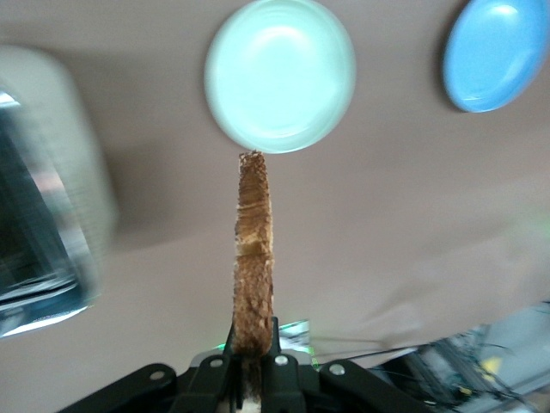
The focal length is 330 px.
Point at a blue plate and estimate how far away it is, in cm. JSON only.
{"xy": [503, 53], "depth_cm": 55.0}
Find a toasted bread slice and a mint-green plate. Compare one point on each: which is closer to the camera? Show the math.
Toasted bread slice: at (255, 259), depth ≈ 13.5 cm
Mint-green plate: at (279, 77), depth ≈ 46.1 cm
Comparison: 13.5 < 46.1
Closer: toasted bread slice
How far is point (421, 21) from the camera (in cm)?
49.4
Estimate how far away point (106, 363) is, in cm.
60.1
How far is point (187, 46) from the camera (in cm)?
41.5
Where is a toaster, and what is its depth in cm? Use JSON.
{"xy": [43, 190], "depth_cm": 27.2}
